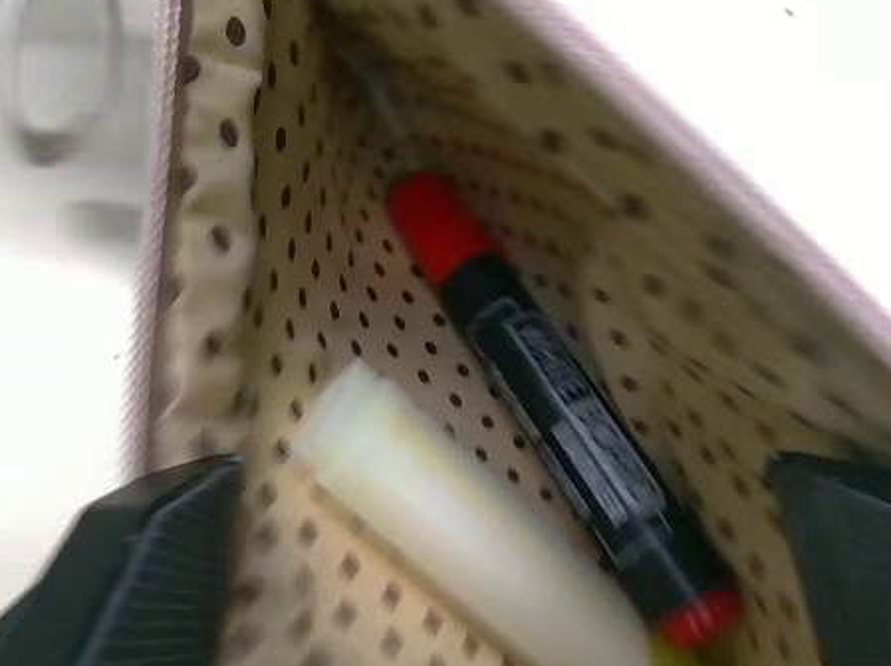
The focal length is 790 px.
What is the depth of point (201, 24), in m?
0.086
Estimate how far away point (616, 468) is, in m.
0.137
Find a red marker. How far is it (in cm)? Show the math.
Position in the image: (568, 421)
Endpoints: (411, 172), (713, 636)
Span in the image = √((713 − 411)² + (636 − 172)²) = 554 px
Physical span ≈ 9.9 cm
Distance from the camera = focal length × physical span / span in the image = 790 × 9.9 / 554 = 14.1 cm
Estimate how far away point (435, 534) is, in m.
0.129
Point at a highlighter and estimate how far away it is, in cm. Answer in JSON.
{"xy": [467, 552], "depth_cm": 13.0}
